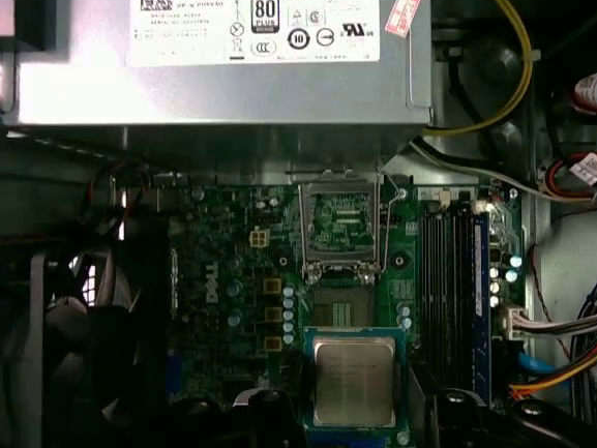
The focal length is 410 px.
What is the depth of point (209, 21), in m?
0.13
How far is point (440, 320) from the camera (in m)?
0.26
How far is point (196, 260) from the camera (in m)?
0.27
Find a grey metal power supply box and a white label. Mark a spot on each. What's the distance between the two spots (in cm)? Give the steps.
Grey metal power supply box: pixel (263, 52), depth ~ 12.6 cm
White label: pixel (205, 7), depth ~ 12.6 cm
Difference in the image plane ~ 2.3 cm
Depth difference = 12.6 - 12.6 = 0.0 cm
Distance = sqrt(difference in the image plane**2 + depth difference**2) = sqrt(2.3**2 + 0.0**2) = 2.3 cm
